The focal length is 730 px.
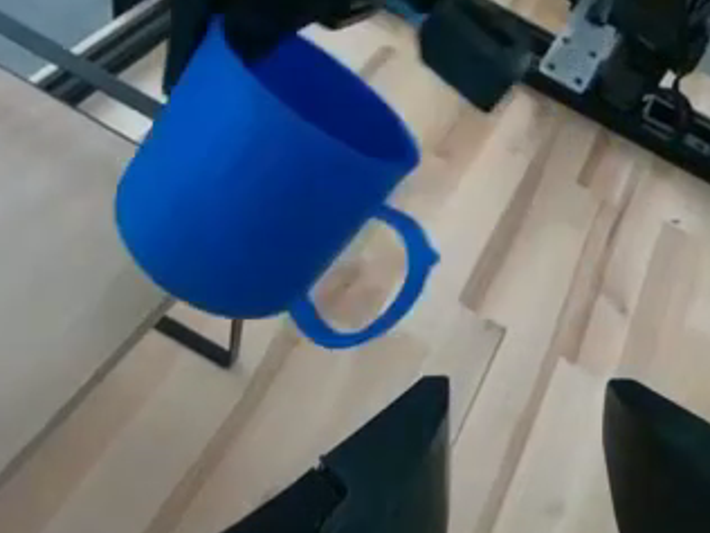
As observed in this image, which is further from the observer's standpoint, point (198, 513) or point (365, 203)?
point (198, 513)

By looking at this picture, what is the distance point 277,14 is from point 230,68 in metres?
0.024

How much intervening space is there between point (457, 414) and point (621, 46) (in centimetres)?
41.0

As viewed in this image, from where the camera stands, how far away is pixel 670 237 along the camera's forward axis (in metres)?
0.624

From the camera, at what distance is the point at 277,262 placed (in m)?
0.263

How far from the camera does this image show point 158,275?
0.275 m

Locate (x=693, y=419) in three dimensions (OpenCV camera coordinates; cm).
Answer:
(4.1, 1.9, 8.3)

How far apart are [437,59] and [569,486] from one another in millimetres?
340

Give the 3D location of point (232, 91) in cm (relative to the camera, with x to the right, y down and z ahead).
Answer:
(-3.8, -5.6, 24.2)

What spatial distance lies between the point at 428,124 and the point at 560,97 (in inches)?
6.07

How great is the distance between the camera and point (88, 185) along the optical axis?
0.350 meters

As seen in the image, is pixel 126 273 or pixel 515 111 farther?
pixel 515 111

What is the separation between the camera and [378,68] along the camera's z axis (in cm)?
67.7

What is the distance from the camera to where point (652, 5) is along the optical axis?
22.39 inches

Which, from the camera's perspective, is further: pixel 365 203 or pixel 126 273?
pixel 126 273

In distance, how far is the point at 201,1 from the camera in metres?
0.255

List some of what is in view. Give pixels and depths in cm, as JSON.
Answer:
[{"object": "handle", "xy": [362, 291], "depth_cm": 52.7}]

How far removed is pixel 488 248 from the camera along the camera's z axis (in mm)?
573
